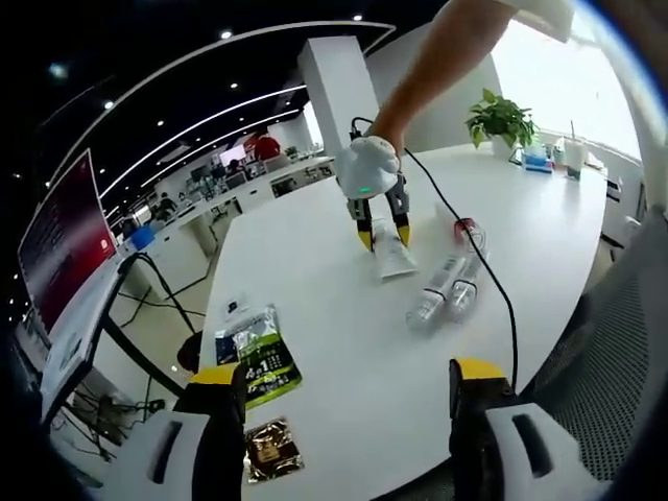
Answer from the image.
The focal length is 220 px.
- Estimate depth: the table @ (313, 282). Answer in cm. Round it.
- 34 centimetres
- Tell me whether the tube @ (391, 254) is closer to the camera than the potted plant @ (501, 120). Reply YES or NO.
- YES
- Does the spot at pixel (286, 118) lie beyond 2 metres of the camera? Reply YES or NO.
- YES
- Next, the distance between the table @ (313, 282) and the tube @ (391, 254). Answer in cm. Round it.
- 13 centimetres
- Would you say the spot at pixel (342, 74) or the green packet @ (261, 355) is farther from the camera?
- the spot at pixel (342, 74)
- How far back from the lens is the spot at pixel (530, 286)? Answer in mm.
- 206 millimetres
